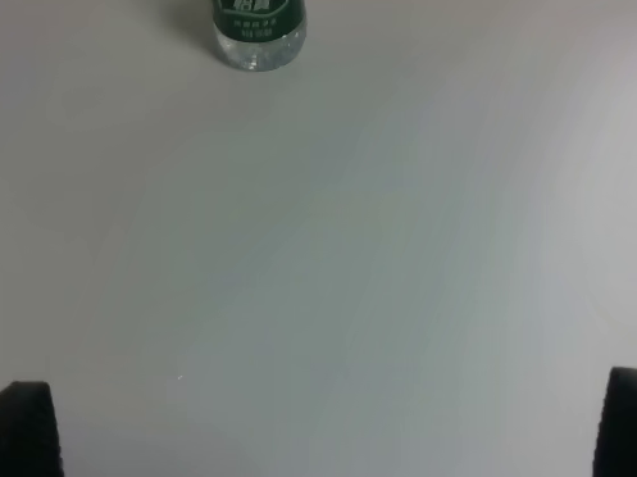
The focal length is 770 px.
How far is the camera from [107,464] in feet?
1.141

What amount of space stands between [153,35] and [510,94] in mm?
242

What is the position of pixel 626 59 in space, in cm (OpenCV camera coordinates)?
(19.3, -11.2, 49.4)

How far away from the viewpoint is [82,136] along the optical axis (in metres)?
0.477

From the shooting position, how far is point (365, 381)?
36.7cm

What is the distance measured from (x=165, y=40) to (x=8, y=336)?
23.6 centimetres

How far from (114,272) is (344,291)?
0.406ft

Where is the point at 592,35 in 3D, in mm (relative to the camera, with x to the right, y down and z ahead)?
(177, -131, 509)

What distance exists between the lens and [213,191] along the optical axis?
44.5 cm

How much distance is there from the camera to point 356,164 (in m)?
0.452

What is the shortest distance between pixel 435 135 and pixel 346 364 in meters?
0.162

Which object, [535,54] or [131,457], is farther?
[535,54]

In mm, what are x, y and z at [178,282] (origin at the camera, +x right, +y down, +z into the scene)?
(-74, 23, 407)

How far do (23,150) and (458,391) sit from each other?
0.296 metres

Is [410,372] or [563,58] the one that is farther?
[563,58]

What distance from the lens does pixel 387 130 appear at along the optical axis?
46.8cm

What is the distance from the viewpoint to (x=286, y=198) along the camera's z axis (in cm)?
43.9

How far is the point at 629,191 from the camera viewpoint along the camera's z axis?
0.429 meters

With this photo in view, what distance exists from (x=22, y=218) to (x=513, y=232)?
27.4 cm

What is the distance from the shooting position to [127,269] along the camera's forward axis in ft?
1.358

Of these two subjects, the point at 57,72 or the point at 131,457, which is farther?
the point at 57,72
